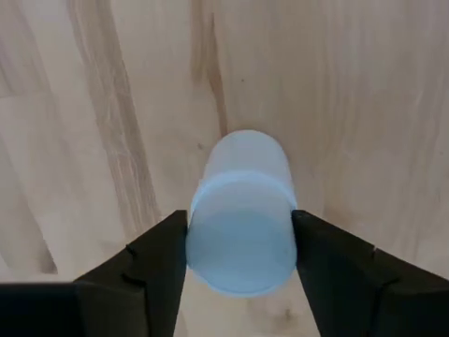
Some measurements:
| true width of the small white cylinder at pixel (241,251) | 3.0 cm |
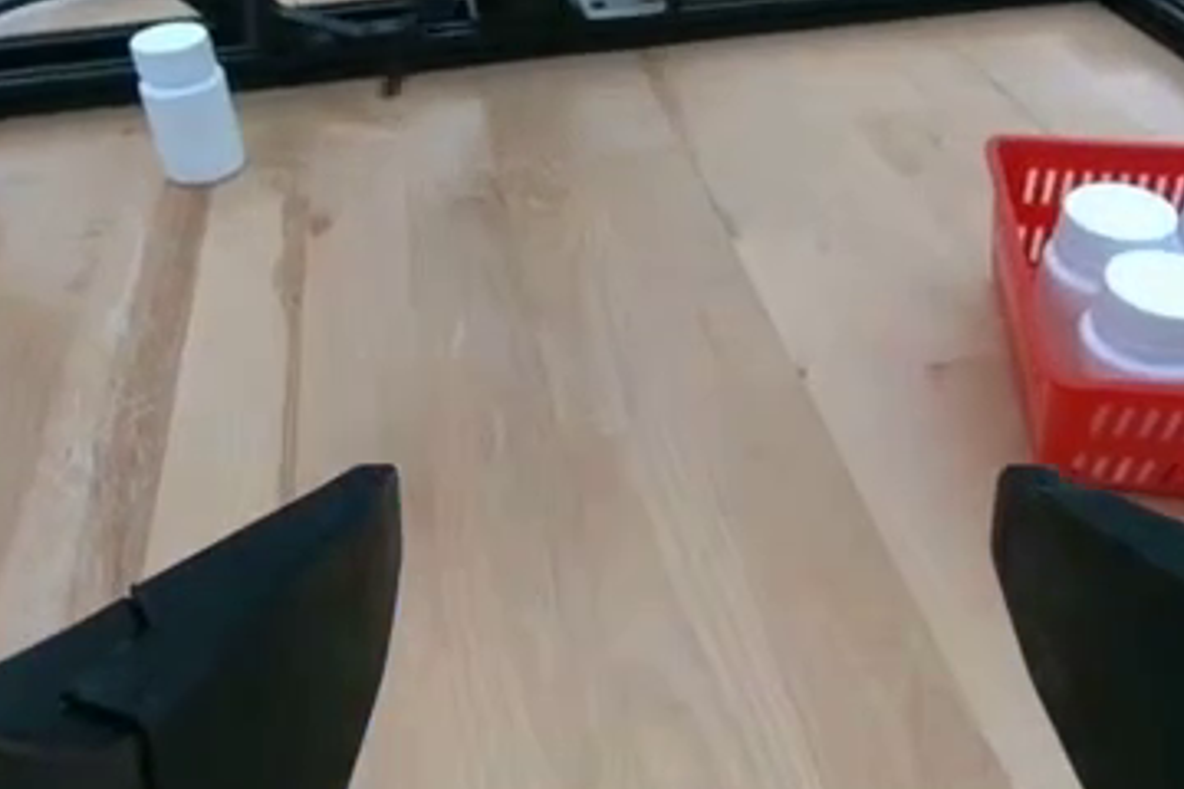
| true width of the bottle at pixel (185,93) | 3.8 cm |
